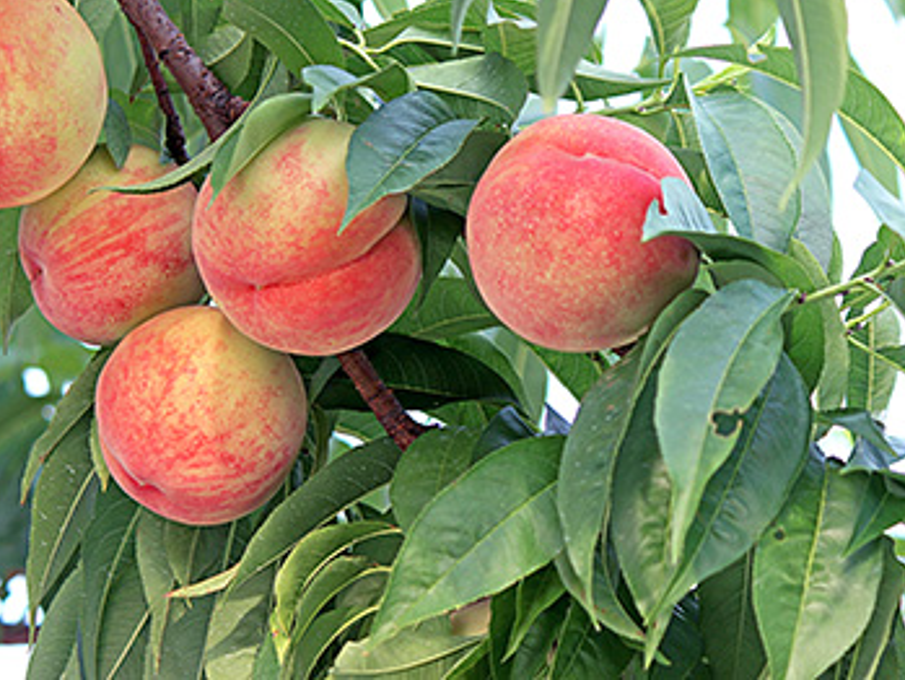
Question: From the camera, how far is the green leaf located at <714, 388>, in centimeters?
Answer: 54.6 cm.

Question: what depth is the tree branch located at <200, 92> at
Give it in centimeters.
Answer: 69.6 cm.

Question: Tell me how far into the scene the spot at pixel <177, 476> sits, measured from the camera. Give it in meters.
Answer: 0.677 m.

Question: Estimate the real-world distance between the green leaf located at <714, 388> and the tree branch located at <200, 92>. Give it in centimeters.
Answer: 22.9 cm.

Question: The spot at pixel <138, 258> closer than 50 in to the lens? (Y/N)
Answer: Y.

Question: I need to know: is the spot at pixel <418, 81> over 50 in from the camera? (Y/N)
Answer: N.

